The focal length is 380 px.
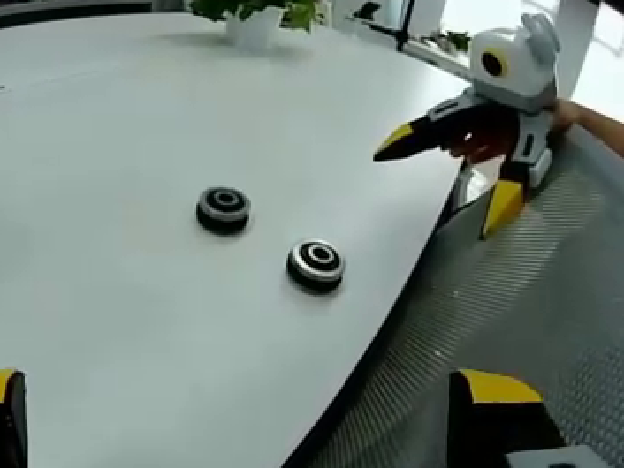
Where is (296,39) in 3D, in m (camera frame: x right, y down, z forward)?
(-0.039, -0.695, 1.217)

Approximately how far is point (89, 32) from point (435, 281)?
3.246 ft

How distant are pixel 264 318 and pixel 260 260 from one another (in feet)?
0.181

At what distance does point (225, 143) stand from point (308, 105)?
0.798 feet

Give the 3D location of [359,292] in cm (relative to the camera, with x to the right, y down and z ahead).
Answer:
(3.7, 4.5, 28.4)

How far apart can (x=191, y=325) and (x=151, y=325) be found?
0.025 meters

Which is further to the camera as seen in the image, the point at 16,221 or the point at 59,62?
the point at 59,62

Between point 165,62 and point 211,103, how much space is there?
23.9cm

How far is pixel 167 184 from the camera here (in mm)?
320

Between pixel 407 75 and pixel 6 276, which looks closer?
pixel 6 276

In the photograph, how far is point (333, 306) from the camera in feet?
0.865

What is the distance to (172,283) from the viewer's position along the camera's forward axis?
23.6 cm

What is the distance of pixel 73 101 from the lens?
40.8cm

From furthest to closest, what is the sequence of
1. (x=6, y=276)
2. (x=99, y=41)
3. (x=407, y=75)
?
(x=407, y=75) → (x=99, y=41) → (x=6, y=276)

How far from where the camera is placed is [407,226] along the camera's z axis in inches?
15.01

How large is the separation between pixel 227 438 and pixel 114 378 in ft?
0.224

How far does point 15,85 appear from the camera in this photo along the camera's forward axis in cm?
41.3

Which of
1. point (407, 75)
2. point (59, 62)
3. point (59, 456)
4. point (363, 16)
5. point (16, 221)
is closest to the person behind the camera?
point (59, 456)

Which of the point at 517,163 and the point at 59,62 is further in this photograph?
the point at 59,62

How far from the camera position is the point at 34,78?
0.447 metres

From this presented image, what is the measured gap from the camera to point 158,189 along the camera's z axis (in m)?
0.310

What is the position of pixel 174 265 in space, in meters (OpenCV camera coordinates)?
(-0.095, 0.023, 0.248)

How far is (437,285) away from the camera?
0.303 metres
